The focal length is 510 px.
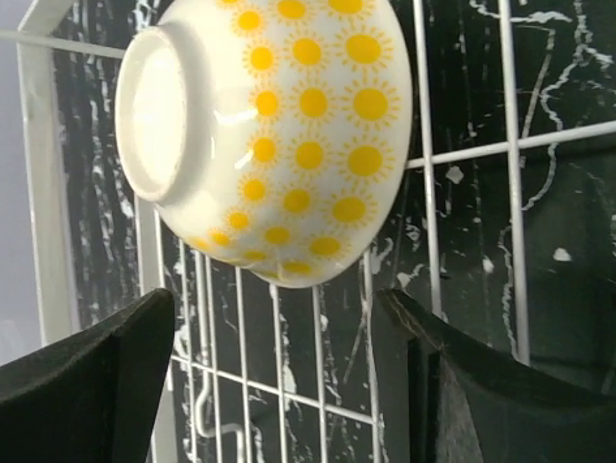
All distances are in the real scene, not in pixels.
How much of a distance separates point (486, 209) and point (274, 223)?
8.1 centimetres

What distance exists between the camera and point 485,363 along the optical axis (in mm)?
89

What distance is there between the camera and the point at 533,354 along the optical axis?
0.17 metres

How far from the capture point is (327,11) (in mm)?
147

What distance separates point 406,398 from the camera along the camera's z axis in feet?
0.37

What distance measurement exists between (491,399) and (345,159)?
0.297ft

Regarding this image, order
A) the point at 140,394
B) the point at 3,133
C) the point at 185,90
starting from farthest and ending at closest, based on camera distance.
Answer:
the point at 3,133 > the point at 185,90 > the point at 140,394

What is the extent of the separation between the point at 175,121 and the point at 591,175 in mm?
128

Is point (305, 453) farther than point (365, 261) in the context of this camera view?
Yes

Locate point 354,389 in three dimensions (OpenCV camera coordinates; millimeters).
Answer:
(22, 75, 242)

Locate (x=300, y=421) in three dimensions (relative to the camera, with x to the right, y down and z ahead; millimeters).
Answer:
(-4, 103, 276)

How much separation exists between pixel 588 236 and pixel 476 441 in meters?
0.11

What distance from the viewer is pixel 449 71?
0.19m

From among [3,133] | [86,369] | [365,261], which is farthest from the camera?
[3,133]

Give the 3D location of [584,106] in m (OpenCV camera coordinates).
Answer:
(0.085, -0.039, 0.159)

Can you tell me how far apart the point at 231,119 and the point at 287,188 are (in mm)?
25

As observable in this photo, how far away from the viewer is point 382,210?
0.519ft

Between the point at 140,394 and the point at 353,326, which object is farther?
the point at 353,326

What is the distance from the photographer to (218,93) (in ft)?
0.47

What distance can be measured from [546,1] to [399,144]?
0.07m

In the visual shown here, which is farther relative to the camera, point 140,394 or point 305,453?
point 305,453

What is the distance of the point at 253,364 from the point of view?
30.6 centimetres

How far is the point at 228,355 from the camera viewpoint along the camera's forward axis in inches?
12.88
